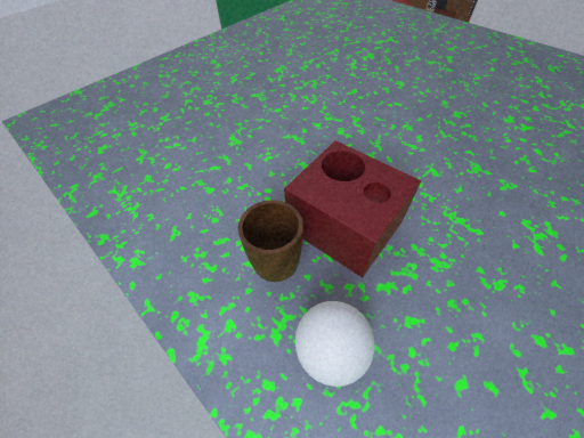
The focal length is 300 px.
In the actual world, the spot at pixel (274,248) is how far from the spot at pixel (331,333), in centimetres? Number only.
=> 11.2
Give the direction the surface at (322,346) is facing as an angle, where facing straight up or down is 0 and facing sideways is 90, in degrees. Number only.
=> 29
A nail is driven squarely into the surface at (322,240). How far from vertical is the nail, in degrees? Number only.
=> 90
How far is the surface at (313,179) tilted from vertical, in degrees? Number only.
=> 90
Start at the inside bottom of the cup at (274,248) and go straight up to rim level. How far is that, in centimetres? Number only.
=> 5.3
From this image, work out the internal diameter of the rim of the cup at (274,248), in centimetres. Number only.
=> 4.4
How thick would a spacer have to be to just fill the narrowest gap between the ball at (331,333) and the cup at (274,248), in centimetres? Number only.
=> 3.9
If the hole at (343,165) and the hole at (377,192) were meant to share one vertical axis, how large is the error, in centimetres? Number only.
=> 4.0
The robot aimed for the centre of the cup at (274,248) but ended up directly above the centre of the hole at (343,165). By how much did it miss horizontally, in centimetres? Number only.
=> 8.7
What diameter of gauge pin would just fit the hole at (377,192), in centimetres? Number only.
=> 2.2
